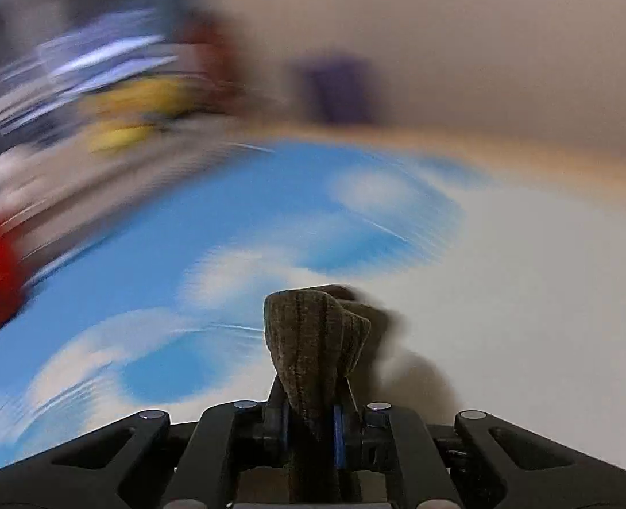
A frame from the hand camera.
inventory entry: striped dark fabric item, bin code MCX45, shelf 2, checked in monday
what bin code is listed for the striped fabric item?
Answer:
the bin code listed is MCX45.
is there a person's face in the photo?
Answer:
no, there's no face in view
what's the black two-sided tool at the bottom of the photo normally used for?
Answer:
gripping and picking things up
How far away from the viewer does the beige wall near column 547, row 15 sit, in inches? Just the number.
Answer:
30.3
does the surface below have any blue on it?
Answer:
yes, part of the surface has a blue and white pattern.
